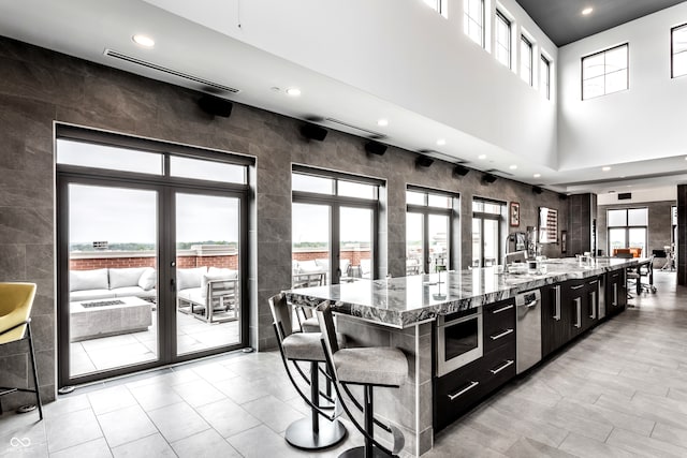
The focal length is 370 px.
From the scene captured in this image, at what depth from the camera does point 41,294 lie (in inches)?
122

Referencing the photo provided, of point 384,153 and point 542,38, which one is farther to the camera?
point 542,38

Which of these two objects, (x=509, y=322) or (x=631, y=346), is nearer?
(x=509, y=322)

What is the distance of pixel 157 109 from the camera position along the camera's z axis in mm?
3771

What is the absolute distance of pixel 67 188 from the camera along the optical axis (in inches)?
134

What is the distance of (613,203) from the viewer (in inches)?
705

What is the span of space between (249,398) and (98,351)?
6.72 feet

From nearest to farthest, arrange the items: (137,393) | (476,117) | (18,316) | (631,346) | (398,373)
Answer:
1. (398,373)
2. (18,316)
3. (137,393)
4. (631,346)
5. (476,117)

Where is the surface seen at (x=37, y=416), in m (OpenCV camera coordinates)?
(-2.35, 1.44, 2.87)

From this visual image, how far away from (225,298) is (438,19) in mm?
4547

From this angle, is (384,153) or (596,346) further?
(384,153)

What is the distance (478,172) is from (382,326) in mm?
7082

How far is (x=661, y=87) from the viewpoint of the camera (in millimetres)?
7055

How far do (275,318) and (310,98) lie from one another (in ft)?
9.04

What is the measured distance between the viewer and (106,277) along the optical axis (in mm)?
3924

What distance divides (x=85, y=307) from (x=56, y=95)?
221cm

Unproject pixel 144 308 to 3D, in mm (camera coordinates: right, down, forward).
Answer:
(-2421, 966, 4543)

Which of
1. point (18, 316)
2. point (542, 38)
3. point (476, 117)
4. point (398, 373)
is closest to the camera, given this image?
point (398, 373)

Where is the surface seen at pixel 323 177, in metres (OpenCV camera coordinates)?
(-0.29, -0.76, 5.53)

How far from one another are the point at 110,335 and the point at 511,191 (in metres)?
9.15

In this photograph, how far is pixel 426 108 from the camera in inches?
188

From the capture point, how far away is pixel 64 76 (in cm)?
325

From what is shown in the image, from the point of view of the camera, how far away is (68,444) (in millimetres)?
2482
